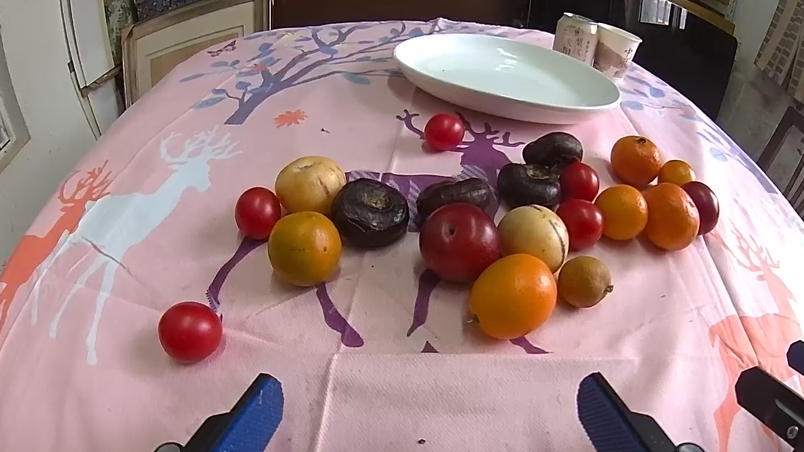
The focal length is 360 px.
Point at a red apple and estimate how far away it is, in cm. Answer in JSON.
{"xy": [459, 242], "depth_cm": 16.4}
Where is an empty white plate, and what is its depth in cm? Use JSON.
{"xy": [505, 80], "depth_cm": 37.0}
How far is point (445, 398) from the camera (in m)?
0.143
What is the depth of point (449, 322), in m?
0.171
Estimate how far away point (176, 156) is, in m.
0.249
